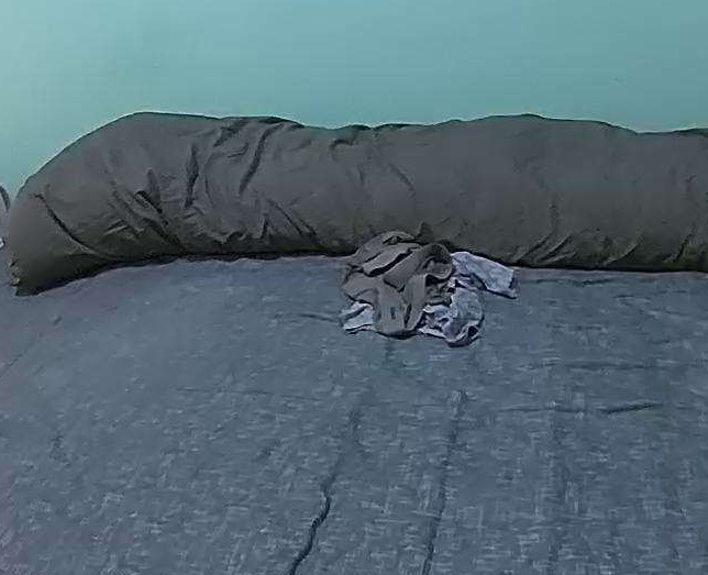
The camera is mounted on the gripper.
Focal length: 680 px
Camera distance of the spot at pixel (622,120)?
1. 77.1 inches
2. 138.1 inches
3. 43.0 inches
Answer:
3
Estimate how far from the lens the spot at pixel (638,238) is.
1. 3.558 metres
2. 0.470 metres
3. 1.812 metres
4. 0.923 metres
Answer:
4
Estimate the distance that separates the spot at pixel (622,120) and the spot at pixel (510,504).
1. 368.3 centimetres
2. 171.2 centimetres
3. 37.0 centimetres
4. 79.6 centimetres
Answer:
4
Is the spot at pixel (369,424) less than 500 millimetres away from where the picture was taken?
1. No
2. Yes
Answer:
1
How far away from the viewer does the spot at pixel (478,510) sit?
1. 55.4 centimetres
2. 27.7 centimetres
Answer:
1
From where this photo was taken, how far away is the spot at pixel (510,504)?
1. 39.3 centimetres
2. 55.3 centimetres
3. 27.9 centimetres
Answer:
2
